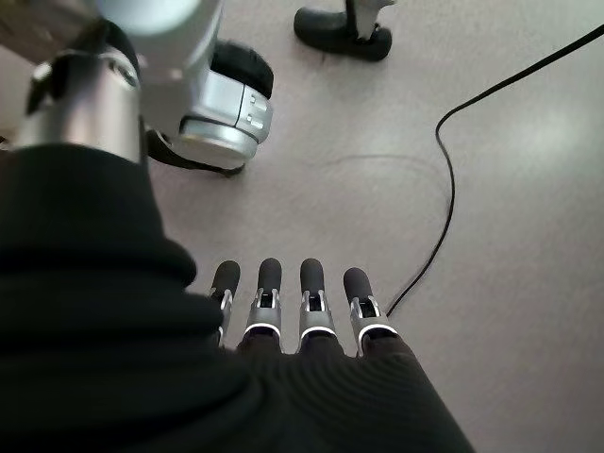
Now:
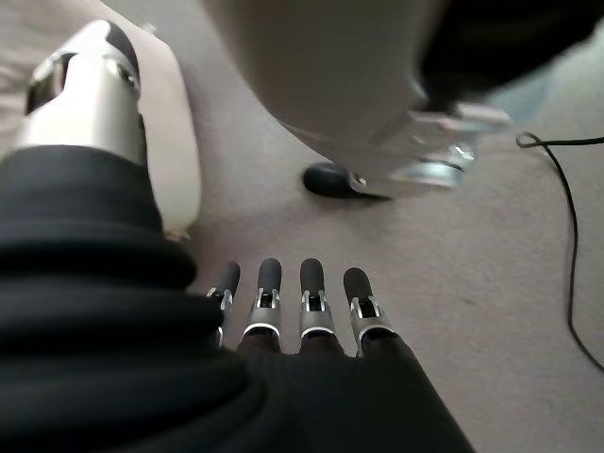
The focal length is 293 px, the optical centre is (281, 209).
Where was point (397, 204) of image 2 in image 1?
[235, 184]
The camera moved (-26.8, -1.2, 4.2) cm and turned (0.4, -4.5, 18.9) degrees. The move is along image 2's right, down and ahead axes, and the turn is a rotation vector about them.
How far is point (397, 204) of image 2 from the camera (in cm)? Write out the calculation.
Match in image 1: (235, 184)
Lens distortion: small
Corrected for the turn = (235, 184) rotated by (-0.4, 4.5, -18.9) degrees = (253, 199)
Parallax in x = 253 - 397 = -144 px
Pixels from centre = 253 - 281 = -28 px
Depth = (focal length * move right - pixels from centre * move ahead) / parallax = (293 * (-26.8) - (-28) * 4.2) / (-144) = (-7852.4 - (-117.6)) / (-144) = -7734.8 / (-144) = 53.7 cm
